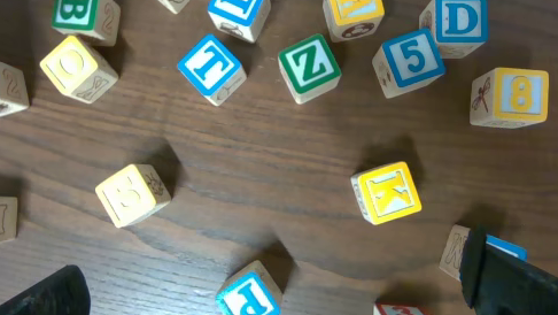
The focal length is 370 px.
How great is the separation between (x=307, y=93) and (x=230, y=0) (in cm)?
7.5

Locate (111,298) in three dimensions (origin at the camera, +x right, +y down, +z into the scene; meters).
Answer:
(-0.115, 0.097, 0.253)

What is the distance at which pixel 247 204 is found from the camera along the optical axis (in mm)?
253

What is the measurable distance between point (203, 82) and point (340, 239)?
0.135 m

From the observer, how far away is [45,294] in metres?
0.078

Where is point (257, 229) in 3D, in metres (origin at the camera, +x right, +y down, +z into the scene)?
(-0.015, 0.048, 0.251)

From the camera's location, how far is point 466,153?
250 millimetres

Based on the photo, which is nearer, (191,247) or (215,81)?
(215,81)

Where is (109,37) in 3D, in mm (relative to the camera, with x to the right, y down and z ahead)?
(-118, -84, 253)

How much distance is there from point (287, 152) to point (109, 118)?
128 mm

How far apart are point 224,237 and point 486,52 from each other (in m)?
0.216

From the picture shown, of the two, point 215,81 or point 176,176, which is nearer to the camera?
point 215,81

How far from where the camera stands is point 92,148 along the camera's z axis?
0.849 feet

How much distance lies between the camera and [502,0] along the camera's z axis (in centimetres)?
25.4

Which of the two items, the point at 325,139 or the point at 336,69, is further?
the point at 325,139

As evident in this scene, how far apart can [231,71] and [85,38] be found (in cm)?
10.8

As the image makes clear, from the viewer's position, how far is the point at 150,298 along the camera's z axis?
25.2 cm

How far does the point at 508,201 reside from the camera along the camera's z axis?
24.7 cm

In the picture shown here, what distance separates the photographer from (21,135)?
0.261 m

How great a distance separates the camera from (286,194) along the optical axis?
252mm

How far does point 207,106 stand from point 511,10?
0.217 meters
